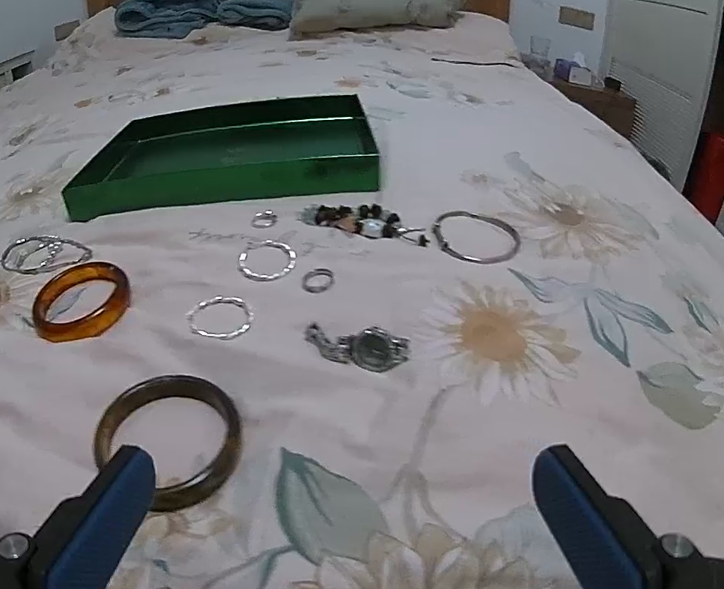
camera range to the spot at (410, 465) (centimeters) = 18.9
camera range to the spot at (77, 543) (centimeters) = 6.2
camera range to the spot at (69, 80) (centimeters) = 110.2
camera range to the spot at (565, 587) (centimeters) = 14.0
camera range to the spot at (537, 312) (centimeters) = 26.9
